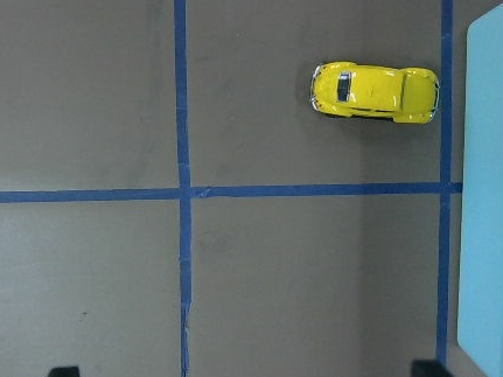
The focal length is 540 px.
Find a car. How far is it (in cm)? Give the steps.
Pixel: (348, 89)
Endpoints: (310, 86), (438, 97)
Size in pixels = √((438 − 310)² + (97 − 86)²) = 128 px
Real size ≈ 11.0 cm
Distance = focal length × real size ÷ size in pixels = 540 × 11.0 ÷ 128 = 46.4 cm
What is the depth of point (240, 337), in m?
0.501
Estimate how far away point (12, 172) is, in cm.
48.6
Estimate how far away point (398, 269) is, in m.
0.499
